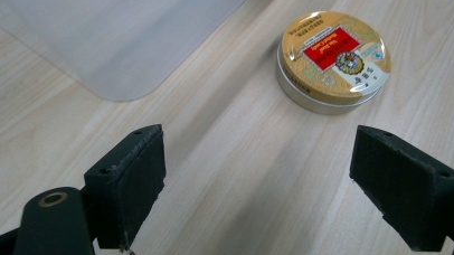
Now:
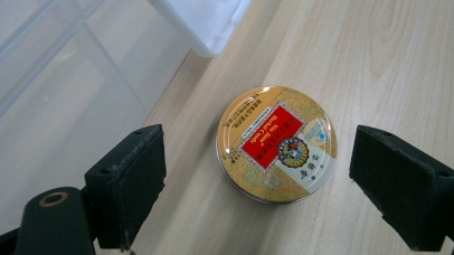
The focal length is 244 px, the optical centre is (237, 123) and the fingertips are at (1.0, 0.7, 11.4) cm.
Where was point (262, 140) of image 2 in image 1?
[322, 49]
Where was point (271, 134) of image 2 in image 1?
[330, 47]
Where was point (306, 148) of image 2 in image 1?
[362, 62]
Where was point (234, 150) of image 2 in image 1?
[296, 52]
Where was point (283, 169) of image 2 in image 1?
[339, 73]
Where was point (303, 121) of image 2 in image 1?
[360, 42]
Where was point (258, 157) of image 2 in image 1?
[317, 60]
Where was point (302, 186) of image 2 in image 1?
[356, 89]
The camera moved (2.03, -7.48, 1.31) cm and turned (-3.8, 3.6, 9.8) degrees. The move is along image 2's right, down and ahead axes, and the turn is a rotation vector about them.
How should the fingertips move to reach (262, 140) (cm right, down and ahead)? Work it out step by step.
Same point in image 1: (322, 49)
Lens distortion: small
With the camera's turn undone = (322, 49) rotated by (3.8, -3.6, -9.8) degrees = (292, 20)
Disparity in y = 20 − 140 = -120 px
Pixels from centre = 20 − 123 = -103 px
Depth = (focal length × move down − pixels from centre × move ahead) ÷ disparity = (244 × (-7.48) − (-103) × 1.31) ÷ (-120) = (-1825.12 − (-134.93)) ÷ (-120) = -1690.19 ÷ (-120) = 14.1 cm
Right of the camera = (x − centre x) × depth ÷ focal length = (262 − 237) × 14.1 ÷ 244 = 1.4 cm
Down from the camera = (y − centre y) × depth ÷ focal length = (140 − 123) × 14.1 ÷ 244 = 1.0 cm
From the fingertips = (right, down, depth) − fingertips = (1.4, 1.0, 14.1) − (1.0, 0.7, 11.4) = (0.4, 0.3, 2.7) cm
Would the fingertips close on that exact spot? no
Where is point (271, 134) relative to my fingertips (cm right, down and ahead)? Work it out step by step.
Same point in image 1: (330, 47)
Lens distortion: small
With the camera's turn undone = (330, 47) rotated by (3.8, -3.6, -9.8) degrees = (299, 17)
Disparity in y = 17 − 134 = -117 px
Pixels from centre = 17 − 123 = -106 px
Depth = (focal length × move down − pixels from centre × move ahead) ÷ disparity = (244 × (-7.48) − (-106) × 1.31) ÷ (-117) = (-1825.12 − (-138.86)) ÷ (-117) = -1686.26 ÷ (-117) = 14.4 cm
Right of the camera = (x − centre x) × depth ÷ focal length = (271 − 237) × 14.4 ÷ 244 = 2.0 cm
Down from the camera = (y − centre y) × depth ÷ focal length = (134 − 123) × 14.4 ÷ 244 = 0.6 cm
From the fingertips = (right, down, depth) − fingertips = (2.0, 0.6, 14.4) − (1.0, 0.7, 11.4) = (1.0, -0.1, 3.0) cm
Would the fingertips close on that exact spot? no
